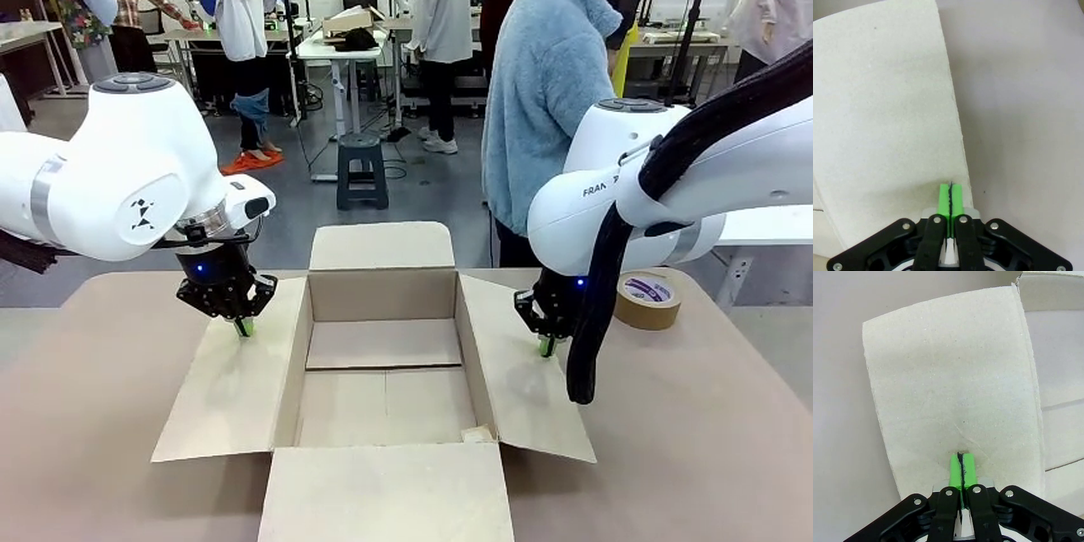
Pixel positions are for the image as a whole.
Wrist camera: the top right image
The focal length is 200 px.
Please report the distance between the lens and pixel (x=841, y=164). In m, please. Roughly is fine. That's 0.13m.
How far off is pixel (x=1067, y=68) from whoever took this picture (m)? Roughly is fine. 0.18m or so.
Along the viewing direction, how far away is pixel (x=870, y=182) (m)? Roughly is fine. The camera is 0.13m from pixel (x=870, y=182).
How far off is pixel (x=923, y=225) from pixel (x=996, y=187) (m)? Roughly is fine. They're about 0.14m apart.
What's the camera depth reading for pixel (x=996, y=187) (m)? Roughly is fine. 0.23m or so.
From the camera's point of view, how much farther is pixel (x=991, y=115) than pixel (x=923, y=225) (m)? Roughly is fine. Roughly 0.11m farther from the camera.
Tell me the distance from the viewpoint to pixel (x=1028, y=89). In m, please. Roughly is fine. Somewhere near 0.19m.
